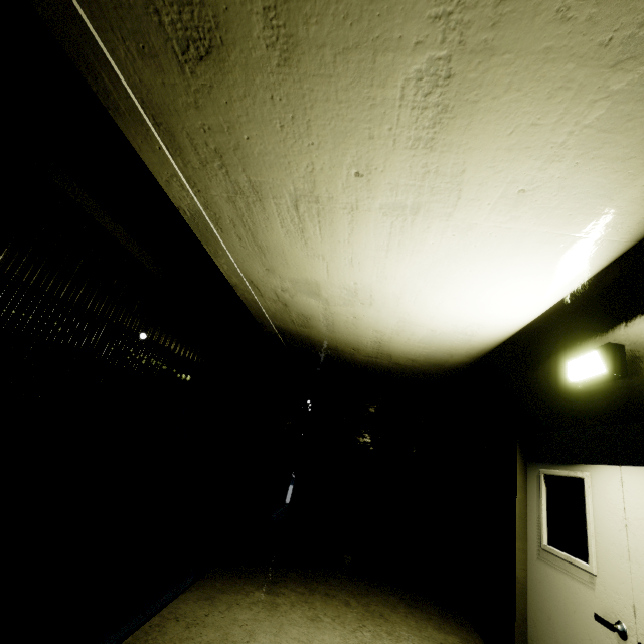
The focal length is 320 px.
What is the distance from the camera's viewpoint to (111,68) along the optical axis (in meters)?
1.87

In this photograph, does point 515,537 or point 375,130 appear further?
point 515,537

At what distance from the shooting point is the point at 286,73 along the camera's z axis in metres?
1.69

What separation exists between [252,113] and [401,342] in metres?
3.77

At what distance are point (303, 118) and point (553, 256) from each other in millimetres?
2102

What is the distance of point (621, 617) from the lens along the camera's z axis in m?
2.35

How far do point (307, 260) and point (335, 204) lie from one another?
925mm

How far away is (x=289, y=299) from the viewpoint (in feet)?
14.4

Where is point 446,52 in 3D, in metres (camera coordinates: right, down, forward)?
(0.56, -1.21, 1.45)

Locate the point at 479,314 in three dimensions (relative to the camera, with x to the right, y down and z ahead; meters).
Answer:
(1.75, -0.08, 3.59)

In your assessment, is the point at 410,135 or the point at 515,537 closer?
the point at 410,135

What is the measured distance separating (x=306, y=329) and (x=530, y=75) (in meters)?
4.30

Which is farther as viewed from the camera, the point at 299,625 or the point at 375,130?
the point at 299,625

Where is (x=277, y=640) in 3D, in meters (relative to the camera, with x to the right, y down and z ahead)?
(-0.42, 3.01, 3.04)

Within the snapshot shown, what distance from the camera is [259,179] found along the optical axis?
2438mm

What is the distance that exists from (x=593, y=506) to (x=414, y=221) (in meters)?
2.91

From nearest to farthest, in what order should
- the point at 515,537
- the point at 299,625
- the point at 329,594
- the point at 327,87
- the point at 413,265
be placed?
1. the point at 327,87
2. the point at 413,265
3. the point at 299,625
4. the point at 515,537
5. the point at 329,594

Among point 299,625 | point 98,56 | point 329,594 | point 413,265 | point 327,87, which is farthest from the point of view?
point 329,594

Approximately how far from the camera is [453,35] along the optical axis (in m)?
1.39

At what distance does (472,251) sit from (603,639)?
3158mm

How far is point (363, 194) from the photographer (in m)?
2.34

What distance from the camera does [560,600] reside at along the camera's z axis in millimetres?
2986

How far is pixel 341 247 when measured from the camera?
3.00m
